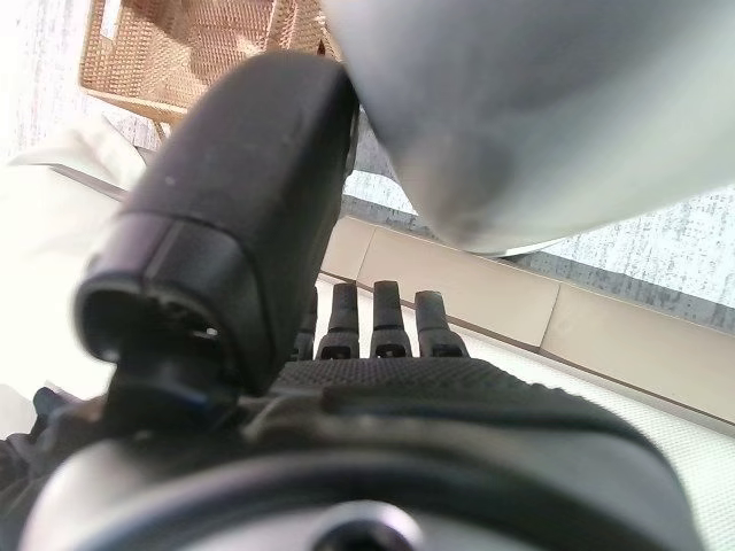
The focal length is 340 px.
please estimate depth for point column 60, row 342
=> Around 58.2 cm.
